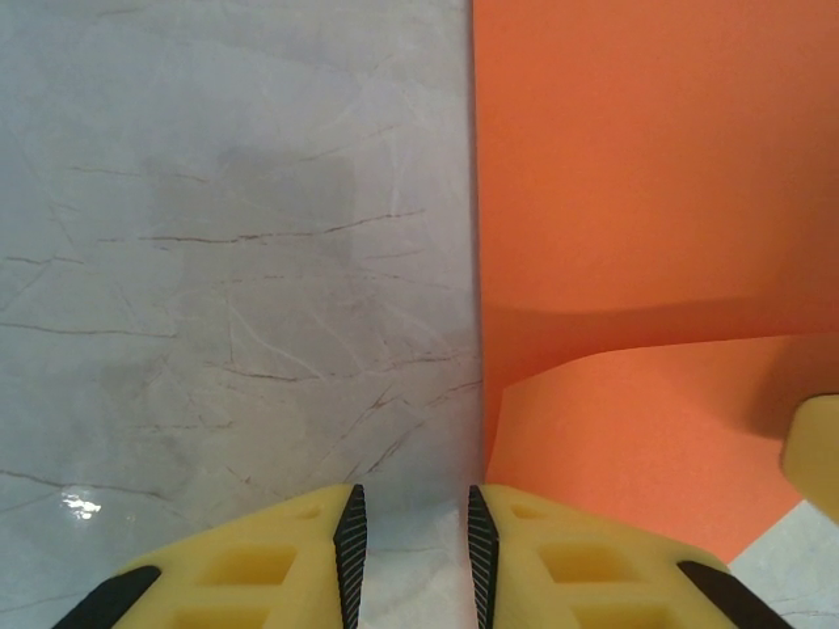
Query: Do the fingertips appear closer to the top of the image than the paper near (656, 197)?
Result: No.
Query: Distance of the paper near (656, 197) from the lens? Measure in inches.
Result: Maybe 3.8 in.
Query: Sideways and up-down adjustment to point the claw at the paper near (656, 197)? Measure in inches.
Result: 1.8 in to the right and 2.0 in up.
